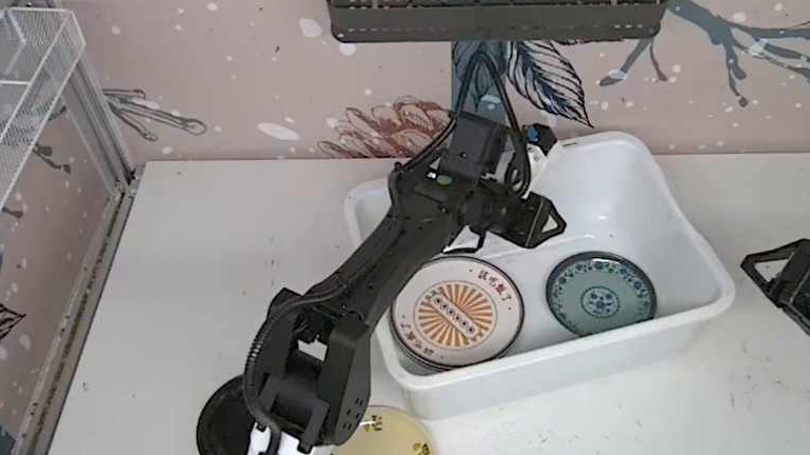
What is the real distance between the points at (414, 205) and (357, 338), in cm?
18.5
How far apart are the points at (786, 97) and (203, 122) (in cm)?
91.6
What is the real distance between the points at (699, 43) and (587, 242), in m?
0.332
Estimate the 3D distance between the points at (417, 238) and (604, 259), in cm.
44.6
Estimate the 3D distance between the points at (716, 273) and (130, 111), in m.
0.899
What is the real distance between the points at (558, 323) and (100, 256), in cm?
70.9
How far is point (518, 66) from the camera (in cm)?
115.4
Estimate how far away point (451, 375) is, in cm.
83.2
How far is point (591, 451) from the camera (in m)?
0.926
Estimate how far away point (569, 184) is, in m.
1.072
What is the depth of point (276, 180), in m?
1.251
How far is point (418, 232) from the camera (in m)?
0.754
